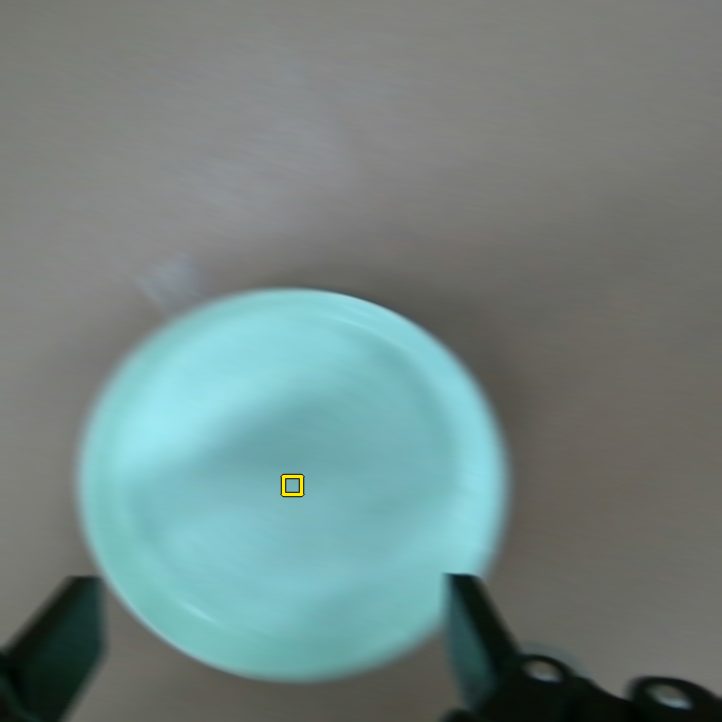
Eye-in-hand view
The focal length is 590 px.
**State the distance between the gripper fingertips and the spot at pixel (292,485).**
4.3 inches

